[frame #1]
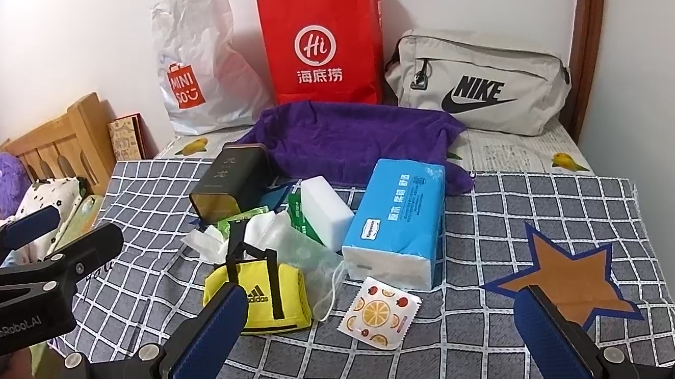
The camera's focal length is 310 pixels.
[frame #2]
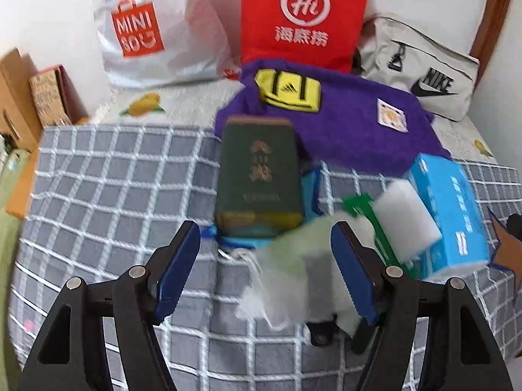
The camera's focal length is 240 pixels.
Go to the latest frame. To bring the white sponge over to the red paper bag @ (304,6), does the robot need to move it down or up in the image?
up

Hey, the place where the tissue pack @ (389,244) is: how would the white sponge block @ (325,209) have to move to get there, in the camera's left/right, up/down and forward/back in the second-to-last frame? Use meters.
0.069 right, then 0.031 down, then 0.039 back

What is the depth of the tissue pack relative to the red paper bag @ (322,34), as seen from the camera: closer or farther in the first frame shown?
closer

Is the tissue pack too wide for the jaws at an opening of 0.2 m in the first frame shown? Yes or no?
no

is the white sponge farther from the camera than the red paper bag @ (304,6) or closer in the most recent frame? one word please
closer

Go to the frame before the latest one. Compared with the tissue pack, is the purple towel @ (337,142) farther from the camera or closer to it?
farther

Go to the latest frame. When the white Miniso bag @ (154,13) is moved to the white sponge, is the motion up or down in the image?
down

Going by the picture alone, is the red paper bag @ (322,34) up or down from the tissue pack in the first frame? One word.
up

